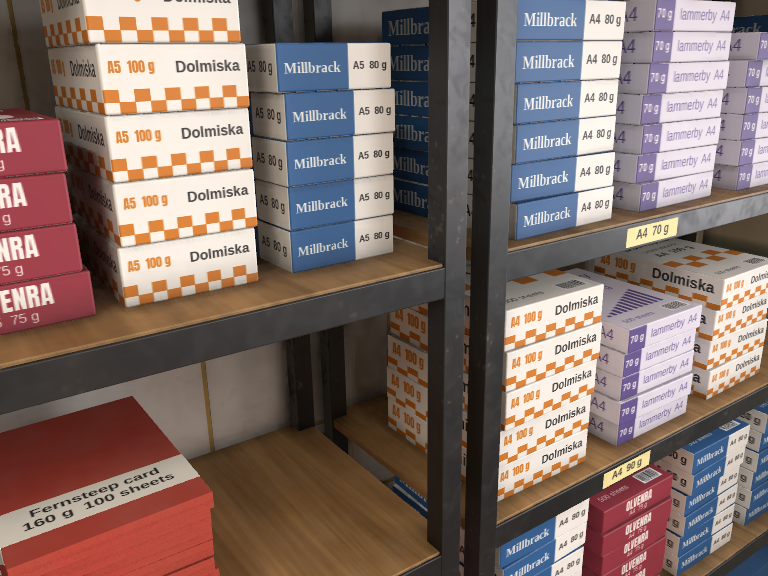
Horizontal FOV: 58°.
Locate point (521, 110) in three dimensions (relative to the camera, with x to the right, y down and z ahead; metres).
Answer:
(0.180, -0.232, 0.908)

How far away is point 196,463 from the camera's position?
1.221m

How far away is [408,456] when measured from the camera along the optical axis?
123.1 centimetres

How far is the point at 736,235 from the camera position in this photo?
1959 mm

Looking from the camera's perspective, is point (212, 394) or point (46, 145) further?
point (212, 394)

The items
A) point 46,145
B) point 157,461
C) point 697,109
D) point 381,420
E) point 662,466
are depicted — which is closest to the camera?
point 46,145

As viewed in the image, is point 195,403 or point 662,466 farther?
point 662,466

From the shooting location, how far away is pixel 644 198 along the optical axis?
1.107 m

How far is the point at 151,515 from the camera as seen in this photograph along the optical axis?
2.454ft

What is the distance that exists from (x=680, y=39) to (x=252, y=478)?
98.5 centimetres

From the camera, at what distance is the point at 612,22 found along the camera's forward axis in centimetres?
96.4

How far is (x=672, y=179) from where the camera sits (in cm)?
114.2

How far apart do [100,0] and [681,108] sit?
881 millimetres

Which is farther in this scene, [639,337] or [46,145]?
[639,337]

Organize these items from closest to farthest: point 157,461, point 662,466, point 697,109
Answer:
1. point 157,461
2. point 697,109
3. point 662,466

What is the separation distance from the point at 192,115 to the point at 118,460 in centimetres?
43.3

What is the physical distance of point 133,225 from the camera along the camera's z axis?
2.299ft

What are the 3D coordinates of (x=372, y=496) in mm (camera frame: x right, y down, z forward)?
(-19, 337, 1121)

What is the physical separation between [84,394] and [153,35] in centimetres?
65.2

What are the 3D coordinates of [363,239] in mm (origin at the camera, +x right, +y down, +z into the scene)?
(-26, -61, 874)

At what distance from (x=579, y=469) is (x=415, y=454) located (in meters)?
0.283

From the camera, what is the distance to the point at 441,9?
2.523 feet

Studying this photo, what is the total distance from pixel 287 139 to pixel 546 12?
386 millimetres
